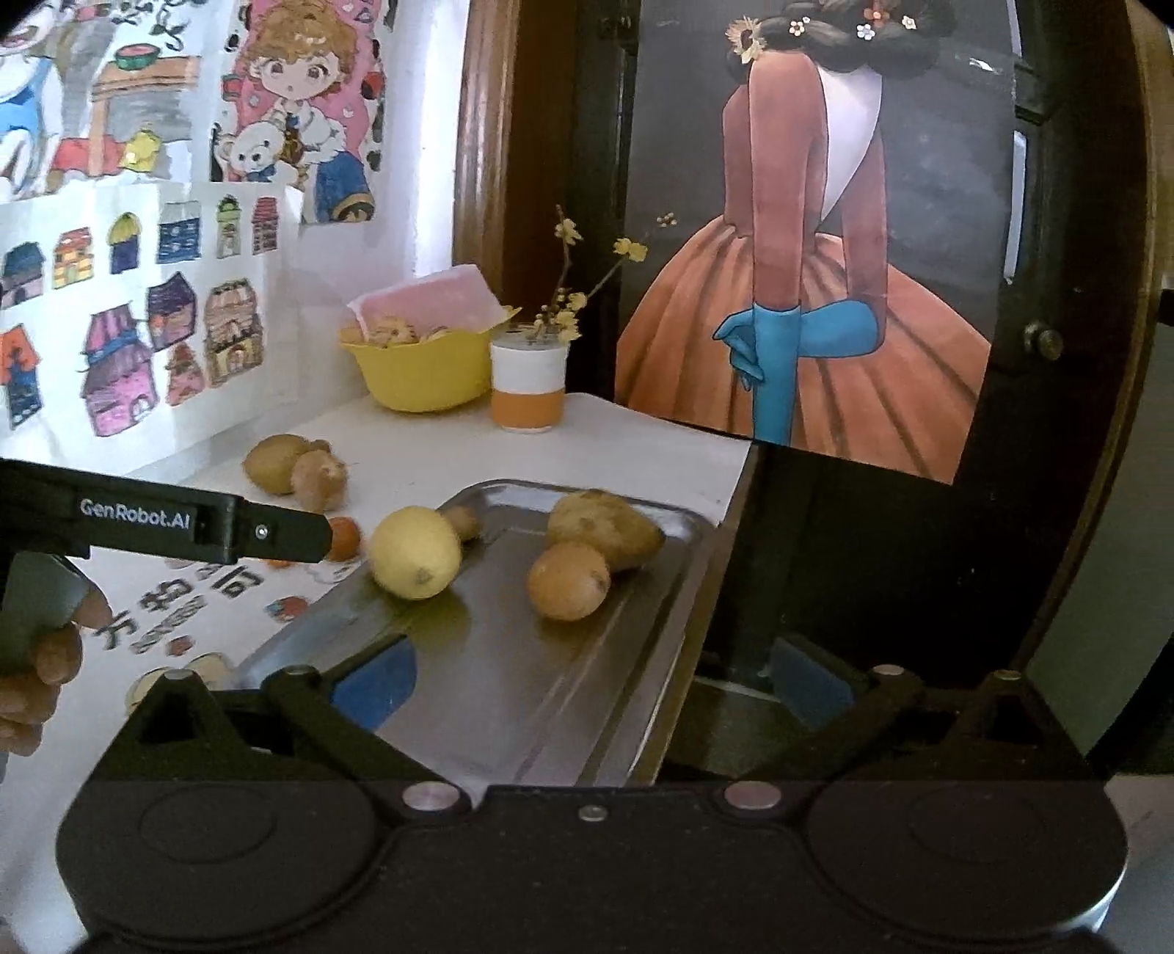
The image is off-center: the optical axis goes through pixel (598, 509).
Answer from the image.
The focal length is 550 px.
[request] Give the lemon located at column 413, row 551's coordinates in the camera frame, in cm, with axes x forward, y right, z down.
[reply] [30.5, -10.3, 2.6]
